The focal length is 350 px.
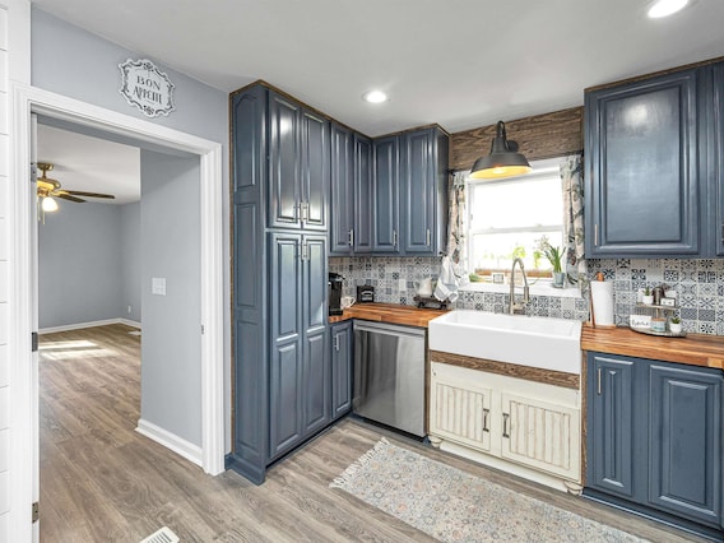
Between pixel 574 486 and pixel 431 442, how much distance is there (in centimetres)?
91

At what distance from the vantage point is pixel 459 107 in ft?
8.40

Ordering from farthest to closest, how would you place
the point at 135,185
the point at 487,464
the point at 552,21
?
the point at 135,185
the point at 487,464
the point at 552,21

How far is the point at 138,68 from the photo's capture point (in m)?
1.81

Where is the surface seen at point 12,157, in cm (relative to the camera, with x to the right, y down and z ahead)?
(-146, -48, 139)

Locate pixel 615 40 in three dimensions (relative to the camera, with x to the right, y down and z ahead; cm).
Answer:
(126, -116, 177)

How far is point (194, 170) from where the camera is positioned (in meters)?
2.30

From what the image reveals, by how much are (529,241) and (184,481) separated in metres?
3.07

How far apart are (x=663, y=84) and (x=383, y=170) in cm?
191

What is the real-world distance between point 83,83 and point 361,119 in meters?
1.80

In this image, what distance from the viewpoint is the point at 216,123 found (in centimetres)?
223

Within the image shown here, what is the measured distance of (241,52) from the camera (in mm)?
1838

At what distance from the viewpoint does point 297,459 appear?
2.43 meters

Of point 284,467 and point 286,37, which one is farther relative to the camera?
point 284,467

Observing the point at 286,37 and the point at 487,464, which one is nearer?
the point at 286,37

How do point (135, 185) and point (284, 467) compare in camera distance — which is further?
point (135, 185)

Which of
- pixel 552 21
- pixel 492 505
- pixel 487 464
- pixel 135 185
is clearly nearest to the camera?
pixel 552 21

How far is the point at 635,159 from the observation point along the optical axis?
2156 mm

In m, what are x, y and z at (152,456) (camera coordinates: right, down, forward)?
(-1.51, 1.33, 2.44)

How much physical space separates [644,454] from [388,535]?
1457 millimetres

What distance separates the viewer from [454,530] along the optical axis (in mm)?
1818

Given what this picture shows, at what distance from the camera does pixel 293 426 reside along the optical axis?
8.00 feet

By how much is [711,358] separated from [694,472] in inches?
23.8
